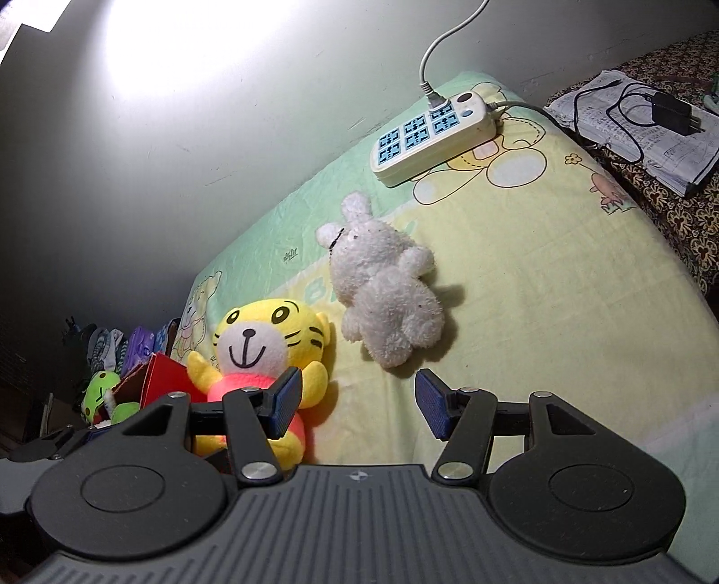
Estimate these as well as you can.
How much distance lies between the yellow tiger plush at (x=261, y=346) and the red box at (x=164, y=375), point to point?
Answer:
12.1 cm.
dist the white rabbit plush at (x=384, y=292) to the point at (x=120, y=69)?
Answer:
63.0 cm.
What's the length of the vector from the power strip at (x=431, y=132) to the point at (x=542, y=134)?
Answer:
13.7 cm.
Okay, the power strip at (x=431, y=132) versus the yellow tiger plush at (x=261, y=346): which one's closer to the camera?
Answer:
The yellow tiger plush.
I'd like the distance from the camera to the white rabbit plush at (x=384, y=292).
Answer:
25.9 cm.
